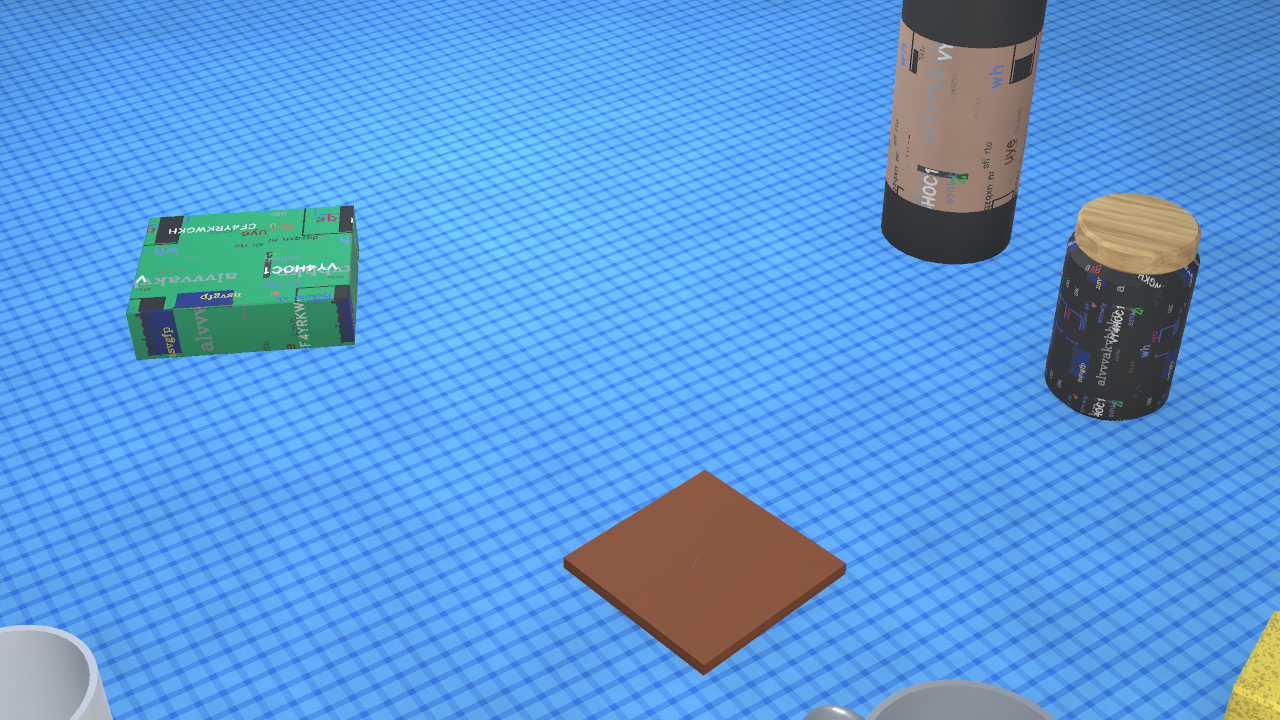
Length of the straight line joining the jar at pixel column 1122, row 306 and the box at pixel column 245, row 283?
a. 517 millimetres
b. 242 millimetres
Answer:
a
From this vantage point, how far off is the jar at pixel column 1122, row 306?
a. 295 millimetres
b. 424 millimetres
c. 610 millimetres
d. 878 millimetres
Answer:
d
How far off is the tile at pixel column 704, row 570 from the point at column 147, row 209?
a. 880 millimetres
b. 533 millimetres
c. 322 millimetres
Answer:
b
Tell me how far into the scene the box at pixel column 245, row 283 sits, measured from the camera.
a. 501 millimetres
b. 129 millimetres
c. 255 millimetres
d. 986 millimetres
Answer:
d
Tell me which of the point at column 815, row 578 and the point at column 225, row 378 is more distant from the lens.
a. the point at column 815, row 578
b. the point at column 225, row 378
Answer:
b
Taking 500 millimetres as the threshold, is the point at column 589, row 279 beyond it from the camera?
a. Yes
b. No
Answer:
a
